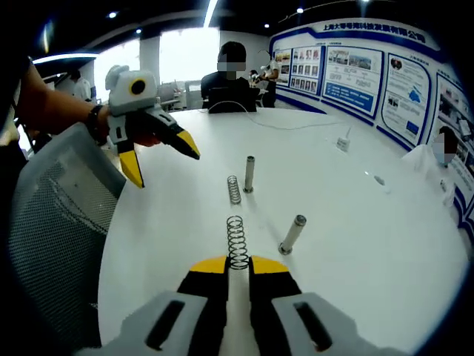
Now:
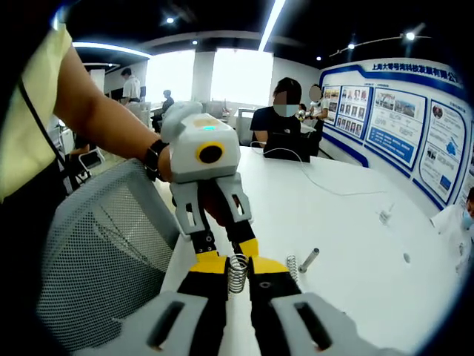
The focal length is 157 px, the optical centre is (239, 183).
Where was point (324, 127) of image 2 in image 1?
[278, 89]
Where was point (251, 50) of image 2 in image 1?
[196, 28]
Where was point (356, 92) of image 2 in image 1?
[308, 52]
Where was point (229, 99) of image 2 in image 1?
[179, 78]
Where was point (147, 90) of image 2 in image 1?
[97, 90]
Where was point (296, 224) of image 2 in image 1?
[239, 154]
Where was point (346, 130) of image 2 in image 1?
[301, 88]
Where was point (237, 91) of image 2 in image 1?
[186, 70]
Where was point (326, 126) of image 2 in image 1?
[280, 88]
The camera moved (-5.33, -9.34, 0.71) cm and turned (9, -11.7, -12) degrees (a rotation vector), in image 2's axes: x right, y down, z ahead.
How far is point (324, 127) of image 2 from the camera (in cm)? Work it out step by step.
In image 1: (278, 89)
Lens distortion: too large to triangulate
Depth by eye ~ 359.0 cm
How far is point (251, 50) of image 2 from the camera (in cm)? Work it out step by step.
In image 1: (196, 28)
Lens distortion: too large to triangulate
Depth by eye ~ 333.5 cm
